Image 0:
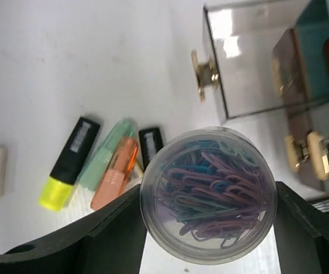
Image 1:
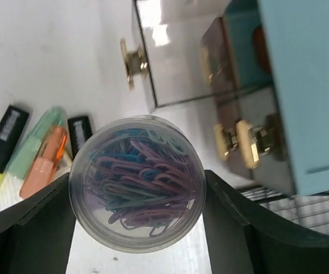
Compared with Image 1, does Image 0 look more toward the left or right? Left
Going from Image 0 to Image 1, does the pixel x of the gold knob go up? No
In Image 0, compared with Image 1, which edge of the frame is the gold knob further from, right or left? Left
